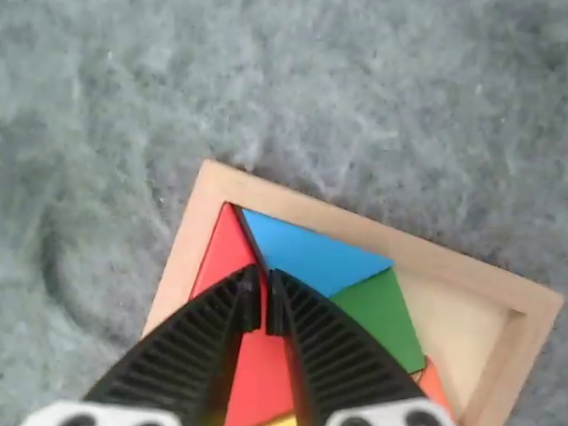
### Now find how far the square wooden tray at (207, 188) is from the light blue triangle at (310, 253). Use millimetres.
38 mm

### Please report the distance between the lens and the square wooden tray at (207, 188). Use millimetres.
128 mm

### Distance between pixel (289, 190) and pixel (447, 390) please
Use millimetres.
89 mm

